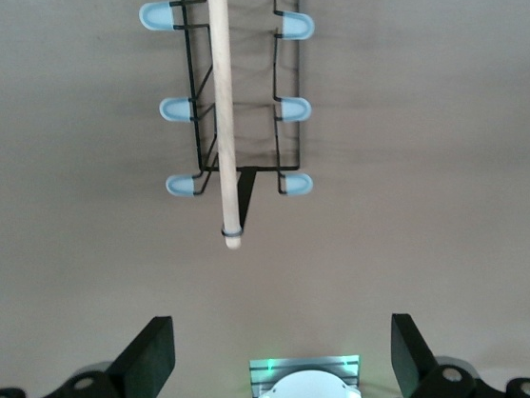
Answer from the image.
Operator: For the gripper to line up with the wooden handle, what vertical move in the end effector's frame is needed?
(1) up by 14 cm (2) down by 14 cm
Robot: 1
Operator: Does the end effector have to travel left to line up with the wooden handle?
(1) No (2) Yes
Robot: 2
